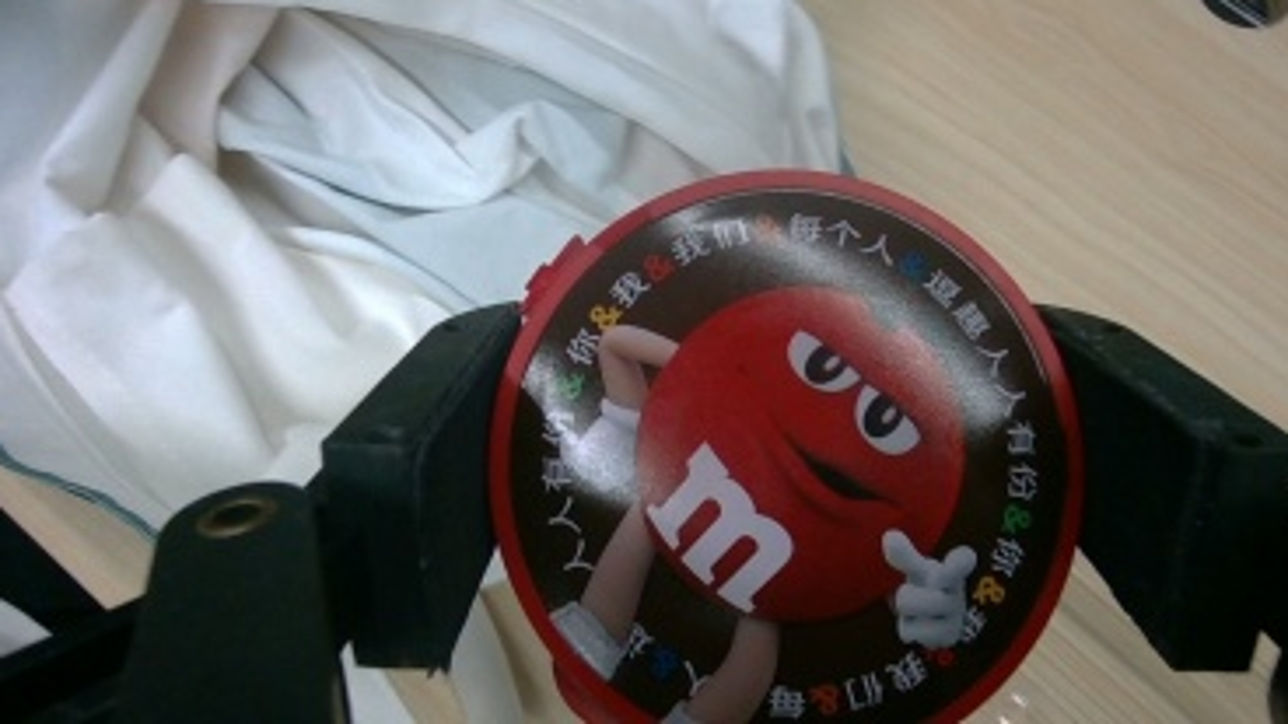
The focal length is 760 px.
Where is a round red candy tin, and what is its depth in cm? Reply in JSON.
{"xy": [789, 452], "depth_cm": 7.7}
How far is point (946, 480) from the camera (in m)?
0.078
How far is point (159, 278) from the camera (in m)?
0.258
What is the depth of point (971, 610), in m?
0.077
